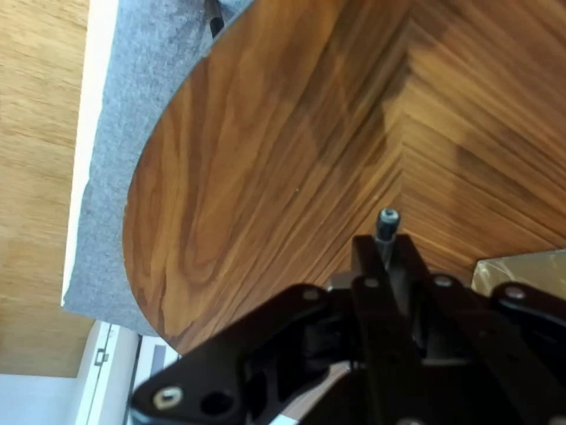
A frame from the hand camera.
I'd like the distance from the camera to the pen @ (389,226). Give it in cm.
15.3 cm
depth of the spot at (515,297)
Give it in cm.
11.3 cm
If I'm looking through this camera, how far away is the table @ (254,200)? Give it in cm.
19.2 cm
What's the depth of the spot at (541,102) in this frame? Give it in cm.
14.8 cm
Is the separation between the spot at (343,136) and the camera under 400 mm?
yes
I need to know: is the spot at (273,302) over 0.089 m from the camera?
yes
